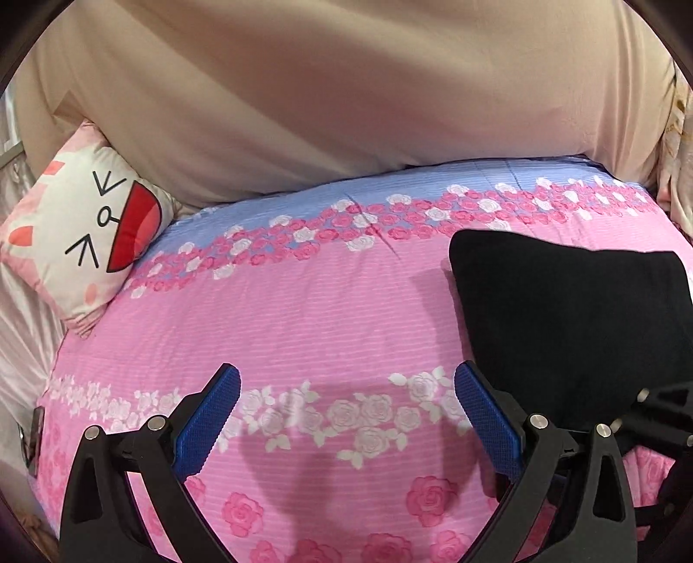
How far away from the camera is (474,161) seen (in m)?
0.41

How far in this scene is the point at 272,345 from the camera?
0.790 ft

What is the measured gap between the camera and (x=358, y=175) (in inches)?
17.49

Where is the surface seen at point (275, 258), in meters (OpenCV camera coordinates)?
(-0.092, -0.042, 0.341)

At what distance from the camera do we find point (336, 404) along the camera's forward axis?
19.1 centimetres

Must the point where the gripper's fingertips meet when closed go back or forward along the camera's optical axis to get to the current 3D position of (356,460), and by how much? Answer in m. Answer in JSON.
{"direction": "forward", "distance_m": 0.027}

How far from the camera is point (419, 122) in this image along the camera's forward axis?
32.6 centimetres

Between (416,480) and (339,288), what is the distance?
0.647 feet

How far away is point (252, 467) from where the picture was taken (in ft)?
0.53

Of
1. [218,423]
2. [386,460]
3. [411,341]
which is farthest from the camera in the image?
[411,341]

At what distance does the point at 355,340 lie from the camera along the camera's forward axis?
230mm

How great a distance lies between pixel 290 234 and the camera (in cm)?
37.4

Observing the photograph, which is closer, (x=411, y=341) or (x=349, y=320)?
(x=411, y=341)

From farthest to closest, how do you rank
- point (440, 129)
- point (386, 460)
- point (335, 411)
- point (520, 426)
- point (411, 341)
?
point (440, 129), point (411, 341), point (335, 411), point (386, 460), point (520, 426)

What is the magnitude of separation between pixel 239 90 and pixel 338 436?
0.45m

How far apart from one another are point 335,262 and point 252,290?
103mm

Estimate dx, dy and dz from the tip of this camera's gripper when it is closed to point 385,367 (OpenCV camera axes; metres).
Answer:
(0.032, 0.027, 0.074)

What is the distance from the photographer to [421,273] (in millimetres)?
272

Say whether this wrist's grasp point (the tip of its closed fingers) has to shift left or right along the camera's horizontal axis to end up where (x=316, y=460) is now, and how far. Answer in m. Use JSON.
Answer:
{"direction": "left", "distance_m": 0.021}

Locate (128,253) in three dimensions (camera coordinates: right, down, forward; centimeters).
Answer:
(-42.1, -7.2, 38.8)

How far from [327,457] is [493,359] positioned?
5.33 inches

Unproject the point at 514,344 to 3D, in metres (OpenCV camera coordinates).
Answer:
(0.117, 0.037, 0.156)

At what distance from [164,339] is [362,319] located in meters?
0.25

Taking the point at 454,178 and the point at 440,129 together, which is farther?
the point at 454,178

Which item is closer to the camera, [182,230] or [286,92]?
[286,92]

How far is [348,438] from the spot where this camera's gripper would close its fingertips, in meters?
0.08

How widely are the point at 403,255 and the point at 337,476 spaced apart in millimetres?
233
